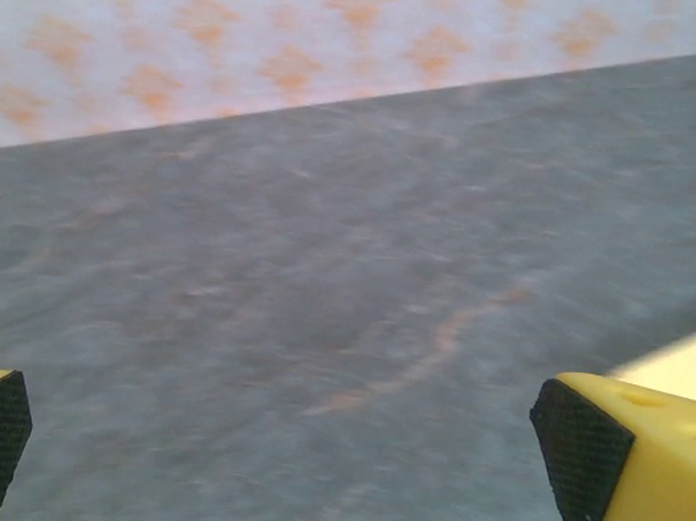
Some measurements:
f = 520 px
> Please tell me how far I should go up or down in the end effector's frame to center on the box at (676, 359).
12.0 centimetres down.
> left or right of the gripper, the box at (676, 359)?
Right.
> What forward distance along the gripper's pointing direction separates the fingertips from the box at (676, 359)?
14.3 centimetres.
